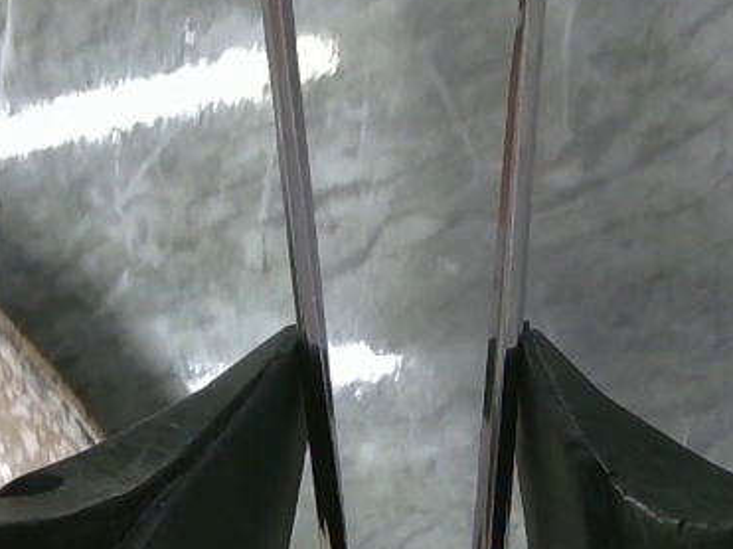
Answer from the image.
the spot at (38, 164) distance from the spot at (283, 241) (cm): 6.9
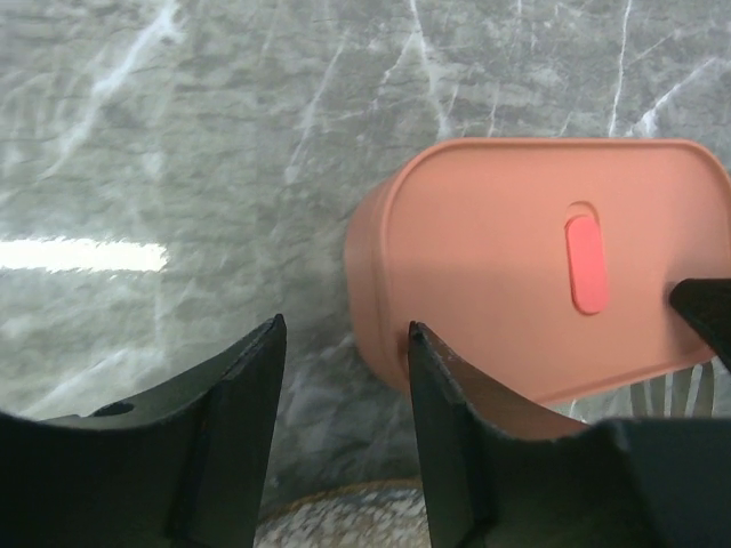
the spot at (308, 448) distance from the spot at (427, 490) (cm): 9.6
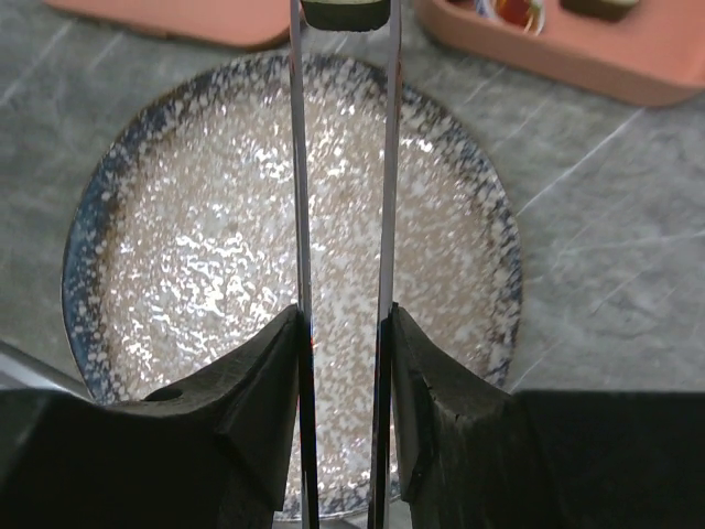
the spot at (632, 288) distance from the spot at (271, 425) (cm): 24.9
